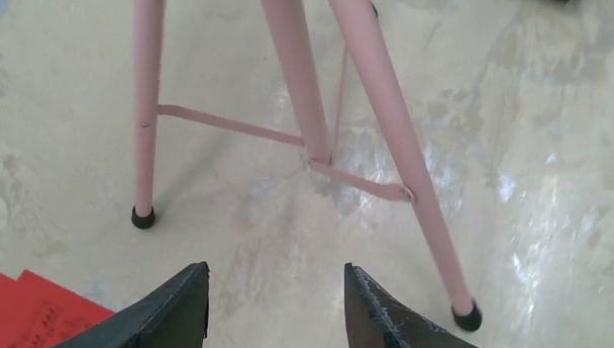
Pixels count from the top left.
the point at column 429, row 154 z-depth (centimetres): 38.7
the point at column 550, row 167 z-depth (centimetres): 37.3
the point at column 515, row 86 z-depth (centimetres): 40.3
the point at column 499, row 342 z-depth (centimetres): 32.7
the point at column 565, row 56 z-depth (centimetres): 41.0
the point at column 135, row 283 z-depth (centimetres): 36.6
